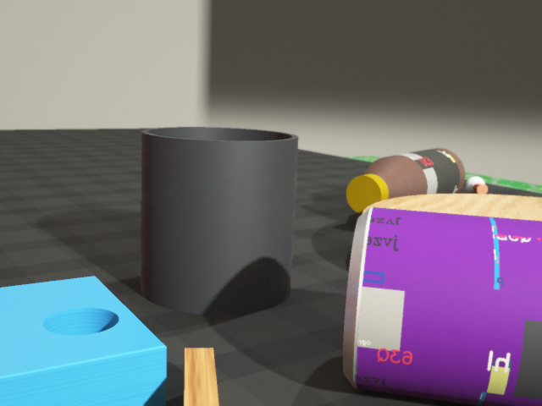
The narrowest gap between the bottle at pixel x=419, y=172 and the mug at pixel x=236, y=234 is 109 mm.
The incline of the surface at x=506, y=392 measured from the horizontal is 59°.
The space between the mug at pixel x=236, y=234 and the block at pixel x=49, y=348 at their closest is 34 mm.
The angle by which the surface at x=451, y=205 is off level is 49°.
